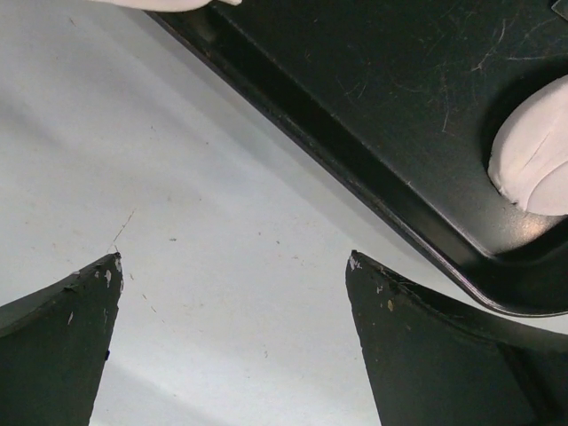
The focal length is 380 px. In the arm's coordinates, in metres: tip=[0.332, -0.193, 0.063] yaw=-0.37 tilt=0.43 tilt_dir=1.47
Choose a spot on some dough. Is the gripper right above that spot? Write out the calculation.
Dough: pixel (548, 170)
Going straight down, the gripper lands at: (246, 206)
Offset right in the image ≈ 0.135 m
Offset up in the image ≈ 0.026 m
Image right, in the arm's axes = (cos(yaw), sin(yaw)) = (cos(-0.37), sin(-0.37)) = (0.932, -0.362)
Image up, in the arm's axes = (-sin(yaw), cos(yaw)) = (0.362, 0.932)
Move = offset right × image right + offset up × image up = 0.135 × (0.932, -0.362) + 0.026 × (0.362, 0.932) = (0.135, -0.025) m
New position = tip + move = (0.332, -0.193) + (0.135, -0.025) = (0.467, -0.218) m
Distance to move = √(0.135² + (-0.025)²) = 0.137 m
Lined up (within 0.02 m)? 0.137 ≥ 0.02, so no
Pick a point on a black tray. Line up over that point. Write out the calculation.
Black tray: pixel (392, 80)
Going straight down, the gripper lands at: (246, 206)
Offset right in the image ≈ 0.060 m
Offset up in the image ≈ 0.063 m
Image right, in the arm's axes = (cos(yaw), sin(yaw)) = (cos(-0.37), sin(-0.37)) = (0.932, -0.362)
Image up, in the arm's axes = (-sin(yaw), cos(yaw)) = (0.362, 0.932)
Move = offset right × image right + offset up × image up = 0.060 × (0.932, -0.362) + 0.063 × (0.362, 0.932) = (0.079, 0.037) m
New position = tip + move = (0.332, -0.193) + (0.079, 0.037) = (0.411, -0.156) m
Distance to move = √(0.079² + 0.037²) = 0.087 m
Lined up already (within 0.02 m)? 0.087 ≥ 0.02, so no
